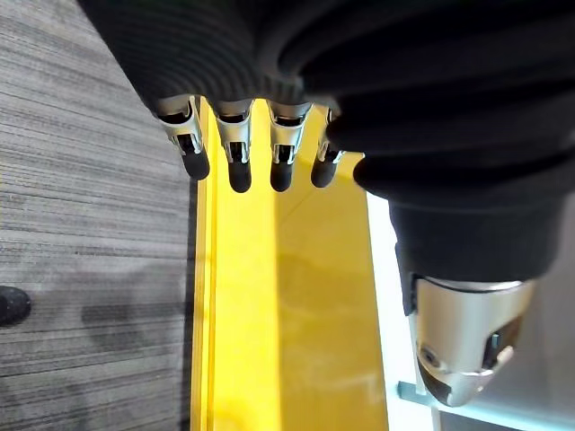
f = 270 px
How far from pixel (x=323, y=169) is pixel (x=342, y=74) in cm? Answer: 10.0 centimeters
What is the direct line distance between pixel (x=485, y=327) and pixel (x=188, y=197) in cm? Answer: 63.2 centimeters
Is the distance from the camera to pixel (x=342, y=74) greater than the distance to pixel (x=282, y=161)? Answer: No
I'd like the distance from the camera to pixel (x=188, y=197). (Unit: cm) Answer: 64.7 centimeters
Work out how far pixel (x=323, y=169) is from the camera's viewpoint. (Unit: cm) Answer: 15.7 centimeters
